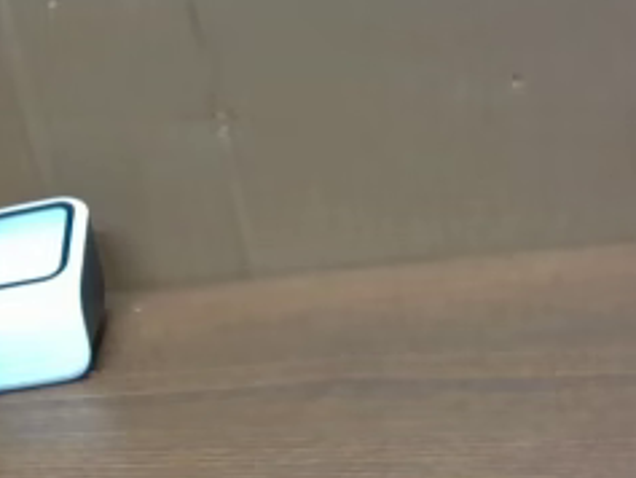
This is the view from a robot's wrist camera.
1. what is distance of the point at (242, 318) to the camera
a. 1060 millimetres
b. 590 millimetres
b. 590 millimetres
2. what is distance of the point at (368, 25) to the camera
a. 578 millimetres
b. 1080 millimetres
a. 578 millimetres
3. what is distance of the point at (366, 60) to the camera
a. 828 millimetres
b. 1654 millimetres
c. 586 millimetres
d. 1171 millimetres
c. 586 millimetres
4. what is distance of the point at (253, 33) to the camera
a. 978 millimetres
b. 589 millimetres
b. 589 millimetres
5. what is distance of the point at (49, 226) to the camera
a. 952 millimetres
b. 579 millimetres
b. 579 millimetres
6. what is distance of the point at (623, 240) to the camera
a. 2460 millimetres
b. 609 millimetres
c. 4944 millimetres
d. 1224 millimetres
b. 609 millimetres
